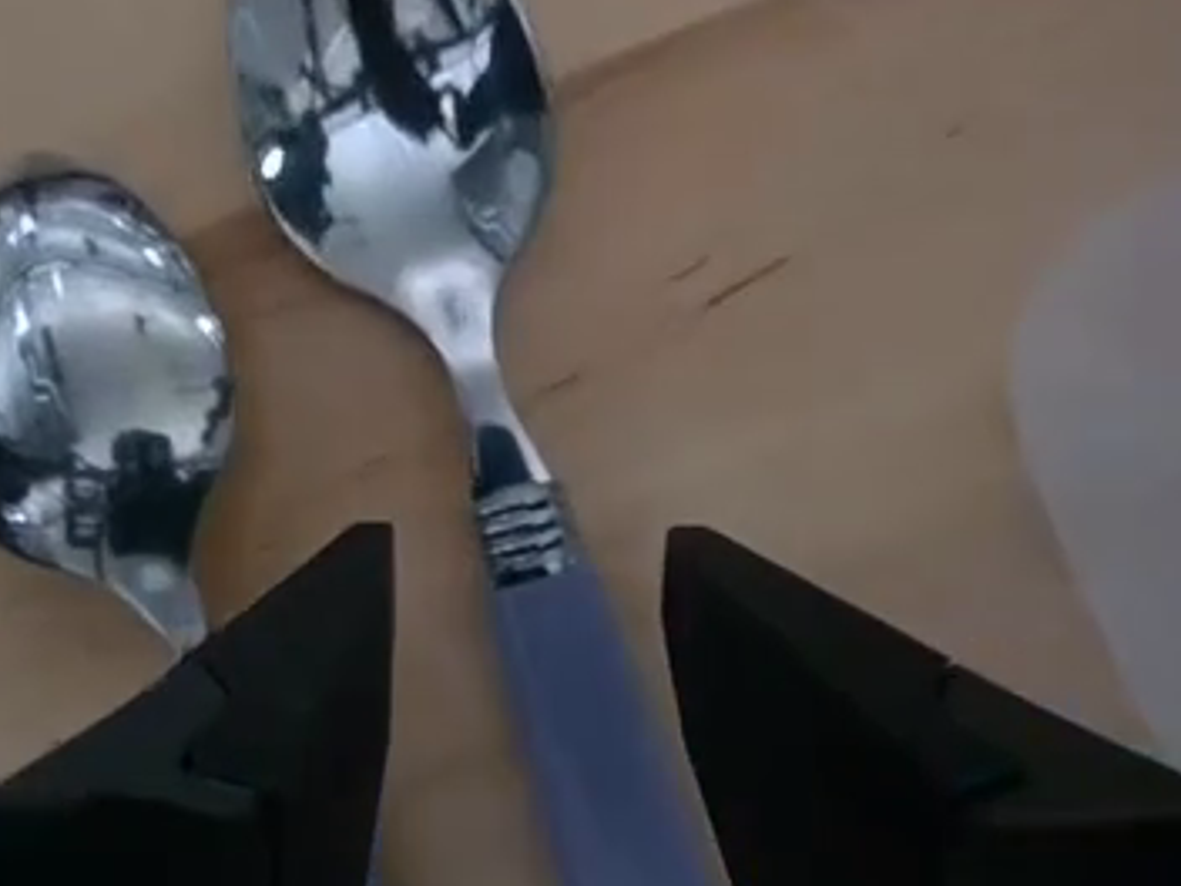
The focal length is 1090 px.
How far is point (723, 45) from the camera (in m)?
0.132
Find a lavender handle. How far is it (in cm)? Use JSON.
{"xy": [632, 854], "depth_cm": 11.9}
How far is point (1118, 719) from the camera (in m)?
0.127
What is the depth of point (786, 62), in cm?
13.2
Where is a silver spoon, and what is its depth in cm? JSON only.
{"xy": [82, 380], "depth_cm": 11.7}
